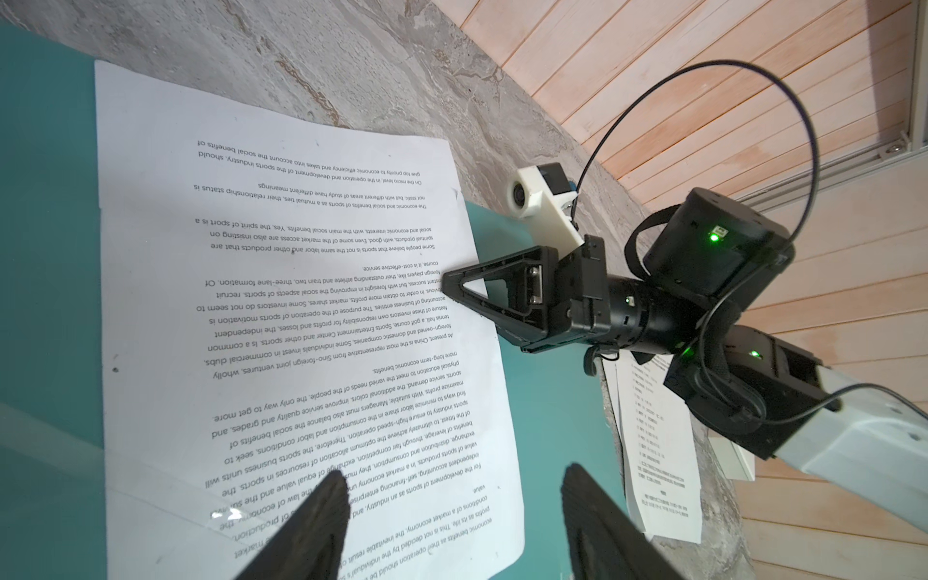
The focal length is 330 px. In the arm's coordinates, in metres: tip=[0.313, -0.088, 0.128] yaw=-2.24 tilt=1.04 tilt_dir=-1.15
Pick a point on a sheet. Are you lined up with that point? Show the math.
Sheet: pixel (295, 359)
Spot straight below the gripper: (319, 470)
Gap right in the picture ≈ -0.022 m
Gap up in the picture ≈ 0.054 m
Picture right, in the arm's axes = (cos(yaw), sin(yaw)) = (cos(-2.24), sin(-2.24)) = (-0.620, -0.784)
Picture up, in the arm's axes = (-sin(yaw), cos(yaw)) = (0.784, -0.620)
Move = gap right · picture right + gap up · picture up = -0.022 · (-0.620, -0.784) + 0.054 · (0.784, -0.620) = (0.056, -0.016) m
Goal = tip + move = (0.313, -0.088) + (0.056, -0.016) = (0.369, -0.104) m
Distance to move = √(0.056² + (-0.016)²) = 0.058 m
Lined up (within 0.02 m)? 0.058 ≥ 0.02, so no
